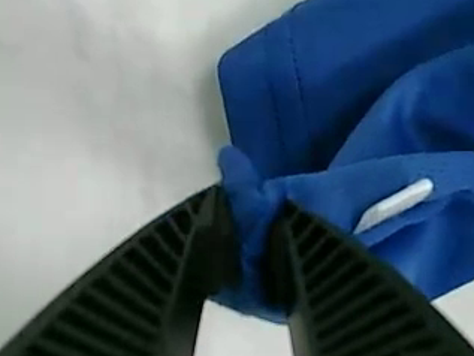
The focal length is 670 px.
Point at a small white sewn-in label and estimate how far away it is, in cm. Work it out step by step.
Pixel: (416, 193)
Endpoints: (355, 226), (432, 185)
Span in pixels = sqrt((432 - 355)^2 + (226 - 185)^2) = 87 px
Physical span ≈ 1.9 cm
Depth = focal length * physical span / span in pixels = 670 * 1.9 / 87 = 14.6 cm
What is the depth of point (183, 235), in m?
0.117
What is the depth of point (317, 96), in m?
0.169
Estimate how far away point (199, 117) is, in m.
0.185
